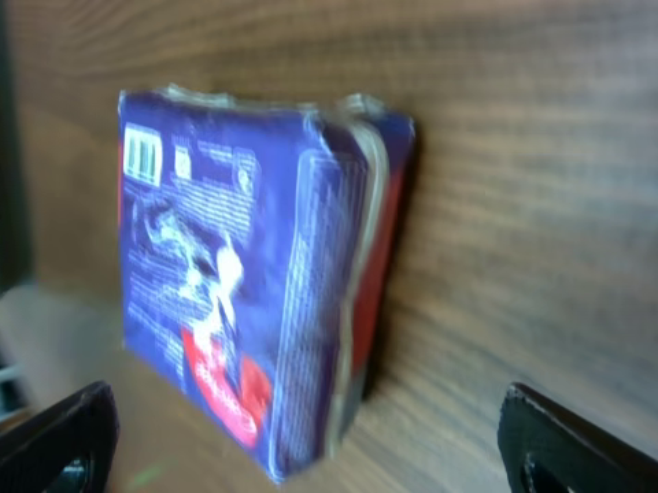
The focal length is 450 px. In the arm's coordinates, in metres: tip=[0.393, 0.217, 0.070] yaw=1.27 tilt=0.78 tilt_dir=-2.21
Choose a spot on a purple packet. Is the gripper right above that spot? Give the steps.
Purple packet: at (259, 184)
Spot straight below the gripper: (462, 316)
Gap right in the picture ≈ -0.045 m
Gap up in the picture ≈ 0.045 m
Picture right, in the arm's axes = (cos(yaw), sin(yaw)) = (cos(1.27), sin(1.27)) = (0.296, 0.955)
Picture up, in the arm's axes = (-sin(yaw), cos(yaw)) = (-0.955, 0.296)
Move = gap right × picture right + gap up × picture up = -0.045 × (0.296, 0.955) + 0.045 × (-0.955, 0.296) = (-0.056, -0.030) m
New position = tip + move = (0.393, 0.217) + (-0.056, -0.030) = (0.337, 0.187) m
Distance to move = √((-0.056)² + (-0.030)²) = 0.064 m
Lined up (within 0.02 m)? 0.064 ≥ 0.02, so no
